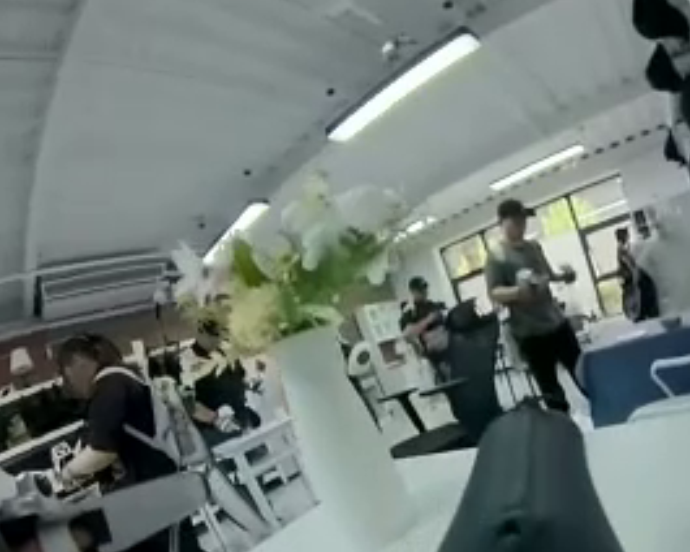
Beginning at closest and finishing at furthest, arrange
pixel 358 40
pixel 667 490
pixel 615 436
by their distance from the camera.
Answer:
pixel 667 490
pixel 615 436
pixel 358 40

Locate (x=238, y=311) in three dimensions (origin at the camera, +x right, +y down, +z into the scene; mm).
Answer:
(-106, 32, 423)

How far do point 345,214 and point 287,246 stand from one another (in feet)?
0.235

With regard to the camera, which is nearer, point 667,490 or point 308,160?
point 667,490

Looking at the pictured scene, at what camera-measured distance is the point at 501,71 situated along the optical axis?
3.112 m

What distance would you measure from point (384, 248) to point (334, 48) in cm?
269.4

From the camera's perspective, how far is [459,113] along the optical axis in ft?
12.065

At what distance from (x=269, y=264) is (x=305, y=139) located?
3422 millimetres

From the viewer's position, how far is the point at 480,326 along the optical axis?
2.004 m

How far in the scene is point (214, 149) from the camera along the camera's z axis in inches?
134.74

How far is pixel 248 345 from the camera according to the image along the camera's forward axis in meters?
0.406

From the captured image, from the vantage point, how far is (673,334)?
1.263 meters

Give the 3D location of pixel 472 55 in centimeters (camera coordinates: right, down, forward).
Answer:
(81.5, -172.0, 289.1)

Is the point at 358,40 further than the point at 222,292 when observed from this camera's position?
Yes

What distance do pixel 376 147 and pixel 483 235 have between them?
6.002 feet

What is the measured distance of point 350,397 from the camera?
16.21 inches

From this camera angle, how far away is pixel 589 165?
442.4cm

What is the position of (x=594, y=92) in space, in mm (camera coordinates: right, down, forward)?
(2307, -2060, 3473)

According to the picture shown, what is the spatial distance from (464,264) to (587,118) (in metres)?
2.320

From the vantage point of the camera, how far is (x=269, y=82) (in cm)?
284.8

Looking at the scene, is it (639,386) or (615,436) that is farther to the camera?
(639,386)

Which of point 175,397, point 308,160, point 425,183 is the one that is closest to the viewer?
point 175,397

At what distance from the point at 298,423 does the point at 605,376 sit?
1.652 metres
